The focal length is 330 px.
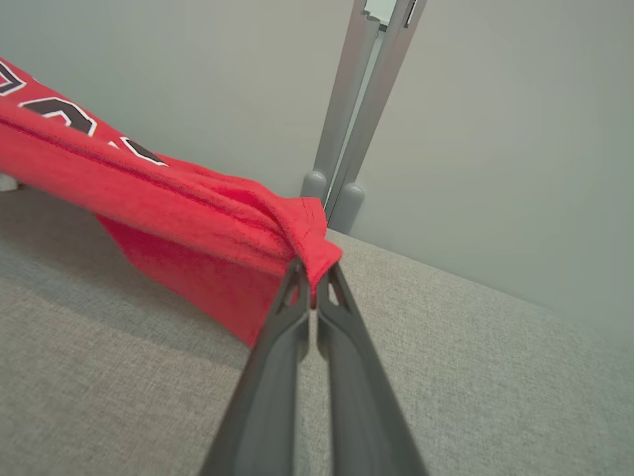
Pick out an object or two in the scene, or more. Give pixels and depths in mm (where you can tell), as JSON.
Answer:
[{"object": "garment", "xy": [142, 192]}, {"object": "metal post", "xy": [353, 99], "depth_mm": 455}]

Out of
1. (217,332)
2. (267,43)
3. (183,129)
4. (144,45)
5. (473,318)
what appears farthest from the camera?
(183,129)

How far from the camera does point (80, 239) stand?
0.21 meters

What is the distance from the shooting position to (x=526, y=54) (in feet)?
1.22

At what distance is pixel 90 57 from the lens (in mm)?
504

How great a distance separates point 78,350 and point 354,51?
426mm

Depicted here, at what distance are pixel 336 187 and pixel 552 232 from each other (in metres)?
0.34

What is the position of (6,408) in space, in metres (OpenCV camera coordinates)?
(-0.143, 0.079, 0.137)

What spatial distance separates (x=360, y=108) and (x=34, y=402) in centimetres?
45.6

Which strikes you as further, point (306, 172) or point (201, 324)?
point (306, 172)

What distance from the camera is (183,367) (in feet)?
0.56

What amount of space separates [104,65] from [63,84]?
0.11 meters

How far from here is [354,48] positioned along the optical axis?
1.349ft

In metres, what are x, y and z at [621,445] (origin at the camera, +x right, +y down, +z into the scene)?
(0.190, 0.129, 0.201)

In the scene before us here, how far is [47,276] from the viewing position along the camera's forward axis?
0.19m

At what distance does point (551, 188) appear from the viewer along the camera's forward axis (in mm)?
463

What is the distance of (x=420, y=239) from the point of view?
58.2 centimetres

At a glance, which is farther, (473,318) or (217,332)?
(473,318)
